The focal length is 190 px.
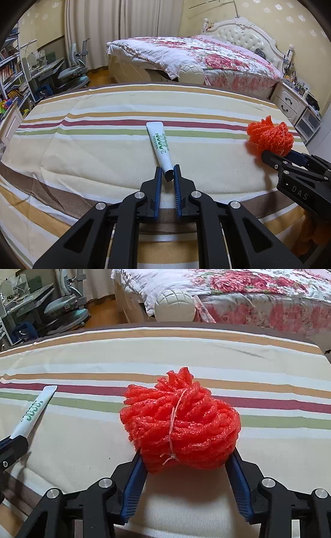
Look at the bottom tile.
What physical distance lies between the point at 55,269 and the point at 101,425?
273.3 cm

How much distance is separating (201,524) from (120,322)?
6.537 feet

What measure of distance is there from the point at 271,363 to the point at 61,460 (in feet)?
0.781

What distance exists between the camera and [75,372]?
0.217 m

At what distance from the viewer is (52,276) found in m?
1.746

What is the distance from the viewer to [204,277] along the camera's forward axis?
41.8cm

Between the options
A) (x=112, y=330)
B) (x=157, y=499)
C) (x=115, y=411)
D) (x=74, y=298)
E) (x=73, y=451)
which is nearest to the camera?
(x=157, y=499)

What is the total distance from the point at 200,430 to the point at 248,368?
128mm

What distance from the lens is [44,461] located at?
0.139 metres

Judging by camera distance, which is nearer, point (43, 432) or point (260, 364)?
point (43, 432)

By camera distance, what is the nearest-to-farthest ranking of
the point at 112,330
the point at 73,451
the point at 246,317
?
1. the point at 73,451
2. the point at 112,330
3. the point at 246,317

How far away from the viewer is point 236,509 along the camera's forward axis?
10.0 centimetres

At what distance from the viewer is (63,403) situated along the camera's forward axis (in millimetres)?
183

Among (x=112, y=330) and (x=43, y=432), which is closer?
(x=43, y=432)

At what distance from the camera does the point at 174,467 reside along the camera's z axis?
0.126 meters

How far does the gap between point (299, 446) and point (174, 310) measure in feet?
1.116

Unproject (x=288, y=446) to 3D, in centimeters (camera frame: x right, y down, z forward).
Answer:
(9.6, 3.5, 12.0)

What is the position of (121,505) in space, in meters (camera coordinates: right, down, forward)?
(-0.020, 0.043, 0.069)

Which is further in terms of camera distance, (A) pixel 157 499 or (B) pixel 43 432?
(B) pixel 43 432

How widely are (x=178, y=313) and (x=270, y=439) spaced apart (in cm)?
32.1

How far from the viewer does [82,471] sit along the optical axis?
131 mm

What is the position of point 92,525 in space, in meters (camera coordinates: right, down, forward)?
(-0.028, 0.044, 0.054)

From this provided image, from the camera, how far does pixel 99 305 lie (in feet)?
7.551
